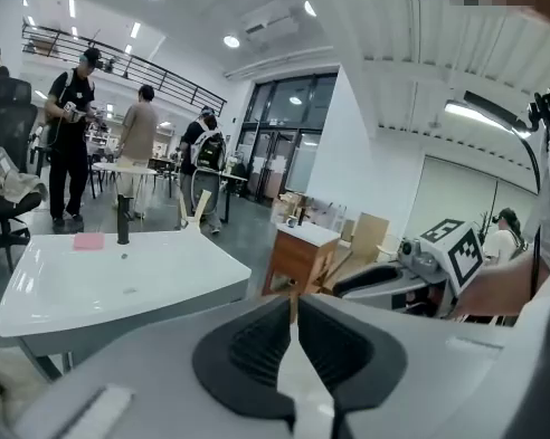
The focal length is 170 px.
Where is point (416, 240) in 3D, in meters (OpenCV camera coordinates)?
(0.196, 0.032, 0.187)

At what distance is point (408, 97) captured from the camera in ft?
5.453

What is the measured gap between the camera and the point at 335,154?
3.620m

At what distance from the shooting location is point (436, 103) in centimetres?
143.0

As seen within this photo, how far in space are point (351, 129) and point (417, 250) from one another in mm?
4142

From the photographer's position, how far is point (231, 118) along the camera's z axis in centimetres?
577.1

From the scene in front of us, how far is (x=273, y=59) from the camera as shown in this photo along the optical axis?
4178 millimetres

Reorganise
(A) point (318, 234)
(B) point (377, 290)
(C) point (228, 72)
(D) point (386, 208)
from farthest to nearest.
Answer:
(C) point (228, 72)
(D) point (386, 208)
(A) point (318, 234)
(B) point (377, 290)

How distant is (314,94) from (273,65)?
1.960 m

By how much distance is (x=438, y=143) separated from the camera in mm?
2284

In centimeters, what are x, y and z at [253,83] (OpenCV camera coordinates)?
(-97.9, -517.7, 540.5)

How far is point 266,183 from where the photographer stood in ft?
17.792

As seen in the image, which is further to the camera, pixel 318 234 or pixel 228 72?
pixel 228 72

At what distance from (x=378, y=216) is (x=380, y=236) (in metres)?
0.435

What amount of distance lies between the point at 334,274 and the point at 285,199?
210.6 centimetres

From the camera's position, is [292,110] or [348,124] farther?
[292,110]

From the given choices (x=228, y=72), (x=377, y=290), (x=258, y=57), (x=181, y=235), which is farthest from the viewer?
(x=228, y=72)

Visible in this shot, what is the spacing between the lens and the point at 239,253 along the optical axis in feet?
6.469

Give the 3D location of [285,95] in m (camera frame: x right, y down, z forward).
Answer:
(0.251, -4.152, 4.865)

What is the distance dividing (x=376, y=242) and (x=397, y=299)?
3.605 metres

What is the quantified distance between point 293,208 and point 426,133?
326.2cm

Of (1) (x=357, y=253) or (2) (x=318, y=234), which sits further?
(1) (x=357, y=253)

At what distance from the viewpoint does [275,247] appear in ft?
4.851
